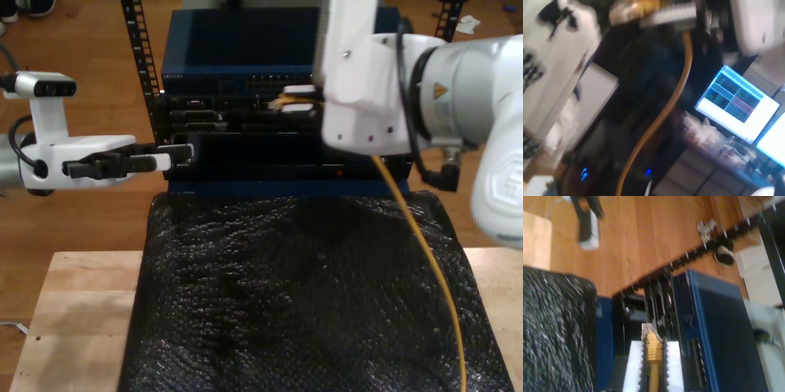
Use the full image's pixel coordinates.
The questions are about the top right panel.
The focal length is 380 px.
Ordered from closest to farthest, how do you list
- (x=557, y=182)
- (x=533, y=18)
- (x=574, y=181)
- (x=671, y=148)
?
(x=533, y=18) → (x=574, y=181) → (x=557, y=182) → (x=671, y=148)

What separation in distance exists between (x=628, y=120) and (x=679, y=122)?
0.516 metres

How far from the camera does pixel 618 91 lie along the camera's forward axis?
2.761 meters

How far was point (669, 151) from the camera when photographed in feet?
8.595

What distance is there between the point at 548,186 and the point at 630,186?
6.148 feet

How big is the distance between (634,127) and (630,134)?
39.2 centimetres

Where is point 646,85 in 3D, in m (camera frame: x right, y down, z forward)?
(-0.058, -0.090, 2.739)

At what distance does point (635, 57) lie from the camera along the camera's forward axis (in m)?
2.723

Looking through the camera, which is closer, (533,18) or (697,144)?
(533,18)

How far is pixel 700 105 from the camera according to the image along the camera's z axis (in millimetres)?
2633

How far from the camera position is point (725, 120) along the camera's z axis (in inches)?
104.26

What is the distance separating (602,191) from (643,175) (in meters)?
0.215

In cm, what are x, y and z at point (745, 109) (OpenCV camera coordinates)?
(64.1, 8.3, 261.9)

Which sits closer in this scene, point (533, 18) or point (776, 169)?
point (533, 18)

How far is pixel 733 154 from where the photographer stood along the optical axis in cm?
237.8

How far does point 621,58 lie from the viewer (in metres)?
2.724

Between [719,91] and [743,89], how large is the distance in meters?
0.168

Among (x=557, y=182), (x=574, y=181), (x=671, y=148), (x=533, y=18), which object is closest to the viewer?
(x=533, y=18)

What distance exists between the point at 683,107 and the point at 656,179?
665mm

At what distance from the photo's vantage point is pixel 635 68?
273.1 cm

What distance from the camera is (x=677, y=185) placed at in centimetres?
297.9

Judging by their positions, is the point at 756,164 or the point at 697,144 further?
the point at 756,164

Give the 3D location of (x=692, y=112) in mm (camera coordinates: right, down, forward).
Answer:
(269, 100, 2643)
